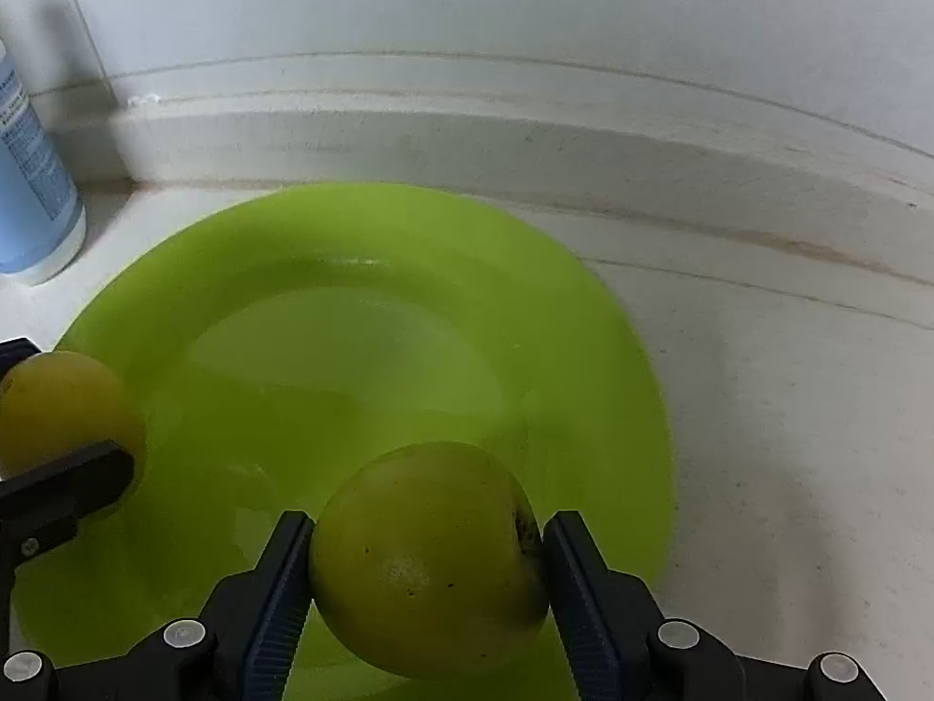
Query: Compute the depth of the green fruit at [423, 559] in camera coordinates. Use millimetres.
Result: 93 millimetres
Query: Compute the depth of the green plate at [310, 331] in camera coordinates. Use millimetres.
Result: 204 millimetres
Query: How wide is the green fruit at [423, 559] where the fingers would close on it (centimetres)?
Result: 4.4 centimetres
